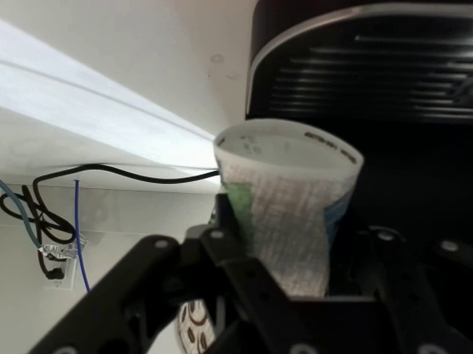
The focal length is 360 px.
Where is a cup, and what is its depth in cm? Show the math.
Position in the image: (302, 210)
Edges: (224, 189), (339, 222)
Size in pixels = √((339 − 224)² + (222 − 189)²) = 120 px
Real size ≈ 5.0 cm
Distance from the camera = focal length × real size / size in pixels = 360 × 5.0 / 120 = 15.0 cm
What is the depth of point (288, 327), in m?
0.075
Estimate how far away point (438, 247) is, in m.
0.118
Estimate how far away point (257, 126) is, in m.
0.179
